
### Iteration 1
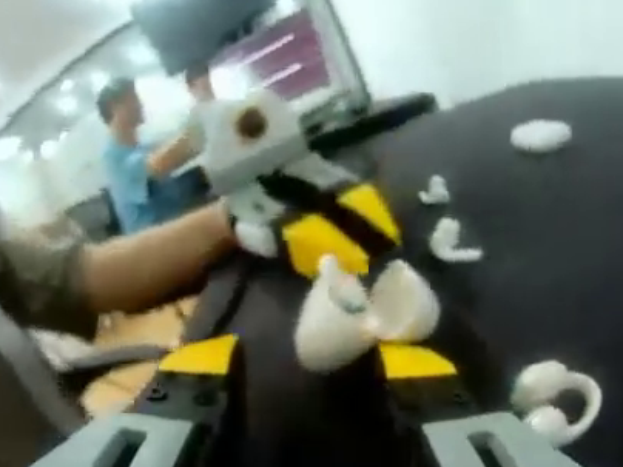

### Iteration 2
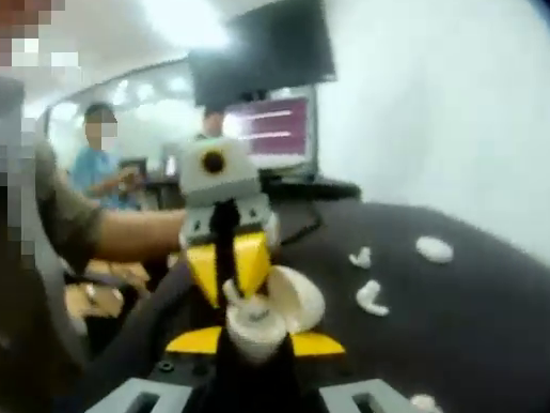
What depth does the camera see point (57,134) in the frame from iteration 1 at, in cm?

around 250.8 cm

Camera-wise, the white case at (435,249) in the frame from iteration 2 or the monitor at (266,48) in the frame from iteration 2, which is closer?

the white case

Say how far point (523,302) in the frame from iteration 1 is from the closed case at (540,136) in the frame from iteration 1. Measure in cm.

around 19.9 cm

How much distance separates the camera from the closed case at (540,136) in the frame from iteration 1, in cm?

around 23.1 cm

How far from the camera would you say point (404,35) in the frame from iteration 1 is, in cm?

around 116.9 cm

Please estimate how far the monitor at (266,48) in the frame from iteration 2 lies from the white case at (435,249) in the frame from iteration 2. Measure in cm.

around 77.2 cm

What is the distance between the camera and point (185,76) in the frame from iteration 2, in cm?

around 244.7 cm

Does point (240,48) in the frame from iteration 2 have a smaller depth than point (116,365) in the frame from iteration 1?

nope

